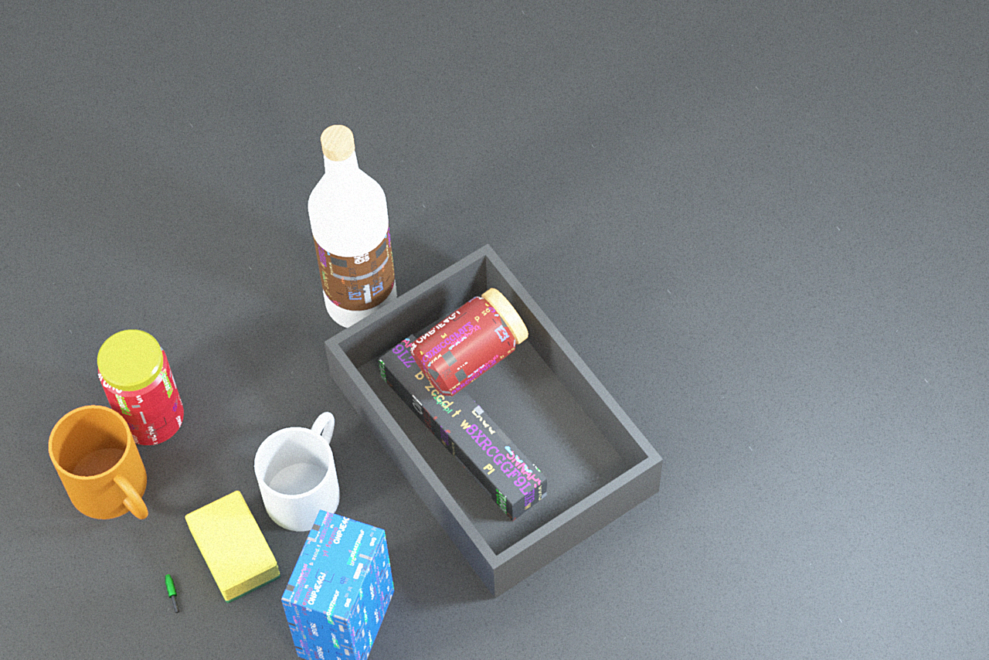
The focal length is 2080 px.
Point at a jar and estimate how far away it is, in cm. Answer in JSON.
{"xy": [468, 342], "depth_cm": 204.3}
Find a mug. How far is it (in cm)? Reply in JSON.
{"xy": [94, 454], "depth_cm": 211.3}
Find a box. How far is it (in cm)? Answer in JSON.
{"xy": [467, 434], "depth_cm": 207.2}
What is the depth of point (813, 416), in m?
2.12
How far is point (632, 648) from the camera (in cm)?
200.7
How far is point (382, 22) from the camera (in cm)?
237.5
